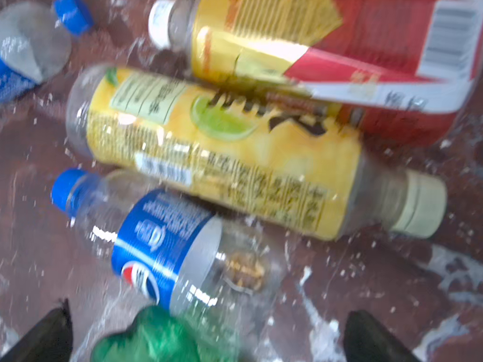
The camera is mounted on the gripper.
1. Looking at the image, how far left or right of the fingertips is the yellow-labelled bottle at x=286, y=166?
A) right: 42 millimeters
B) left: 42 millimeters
A
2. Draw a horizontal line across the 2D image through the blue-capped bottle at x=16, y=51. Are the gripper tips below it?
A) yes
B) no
A
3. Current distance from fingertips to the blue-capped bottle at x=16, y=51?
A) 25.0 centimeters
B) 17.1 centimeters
A
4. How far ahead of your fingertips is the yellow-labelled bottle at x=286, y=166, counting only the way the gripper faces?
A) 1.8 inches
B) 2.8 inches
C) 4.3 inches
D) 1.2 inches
B
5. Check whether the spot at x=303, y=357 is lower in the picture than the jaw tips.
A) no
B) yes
B
